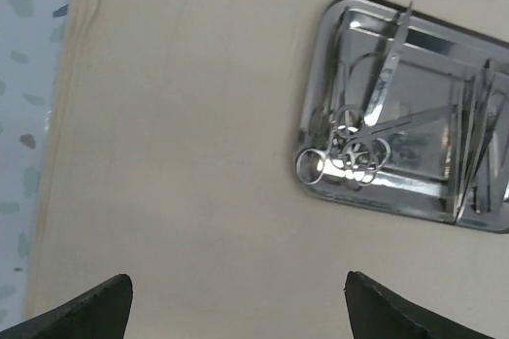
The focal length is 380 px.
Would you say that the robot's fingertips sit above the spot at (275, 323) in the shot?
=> Yes.
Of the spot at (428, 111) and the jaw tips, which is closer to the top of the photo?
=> The spot at (428, 111).
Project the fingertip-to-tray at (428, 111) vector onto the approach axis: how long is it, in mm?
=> 202 mm.
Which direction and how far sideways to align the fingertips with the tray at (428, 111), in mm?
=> Right by 156 mm.
